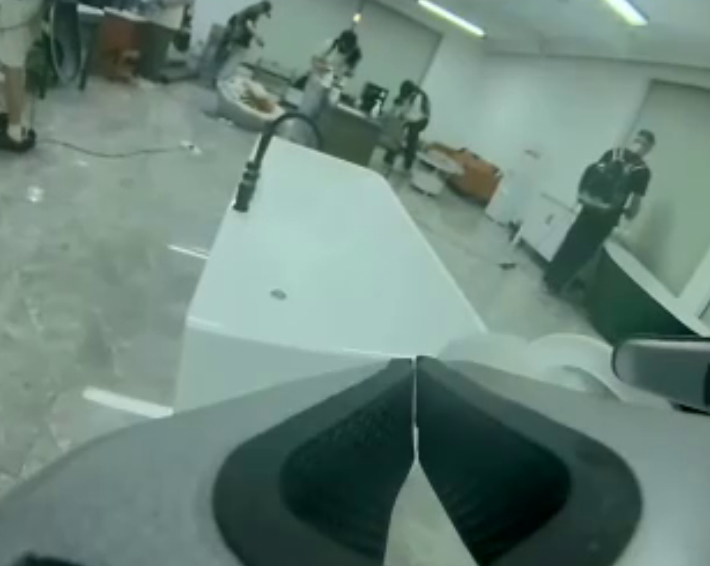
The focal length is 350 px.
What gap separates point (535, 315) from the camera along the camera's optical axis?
2.497m

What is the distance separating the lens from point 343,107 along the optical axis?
253.8 centimetres

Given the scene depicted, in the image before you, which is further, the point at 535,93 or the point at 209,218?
the point at 535,93

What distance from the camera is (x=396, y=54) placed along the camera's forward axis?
201.21 inches

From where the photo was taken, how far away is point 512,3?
3.216 metres

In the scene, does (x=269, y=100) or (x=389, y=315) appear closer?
(x=389, y=315)

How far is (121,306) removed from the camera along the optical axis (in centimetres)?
121.8

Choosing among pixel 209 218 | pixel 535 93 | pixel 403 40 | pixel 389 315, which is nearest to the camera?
pixel 389 315

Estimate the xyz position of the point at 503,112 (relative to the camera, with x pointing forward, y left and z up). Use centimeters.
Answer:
(480.6, -237.8, 268.0)

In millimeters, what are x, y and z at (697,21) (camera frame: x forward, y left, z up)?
(1548, -2889, 2009)

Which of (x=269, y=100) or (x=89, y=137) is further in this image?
(x=269, y=100)

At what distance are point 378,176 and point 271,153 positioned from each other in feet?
2.145

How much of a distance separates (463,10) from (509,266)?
416.5cm

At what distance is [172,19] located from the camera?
330.7 cm

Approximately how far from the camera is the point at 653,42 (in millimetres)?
2282

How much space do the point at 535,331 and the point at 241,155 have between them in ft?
8.970

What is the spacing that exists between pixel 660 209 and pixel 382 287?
133.93 inches

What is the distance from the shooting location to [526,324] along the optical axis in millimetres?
2327

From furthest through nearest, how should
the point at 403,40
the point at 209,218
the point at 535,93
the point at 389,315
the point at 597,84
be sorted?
the point at 403,40
the point at 535,93
the point at 597,84
the point at 209,218
the point at 389,315

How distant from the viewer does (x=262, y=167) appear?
4.318ft

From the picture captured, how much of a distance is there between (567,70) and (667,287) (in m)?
3.260

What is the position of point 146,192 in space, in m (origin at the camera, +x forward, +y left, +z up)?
(1.841, 1.203, 0.458)

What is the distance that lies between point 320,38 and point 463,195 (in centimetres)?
362.1
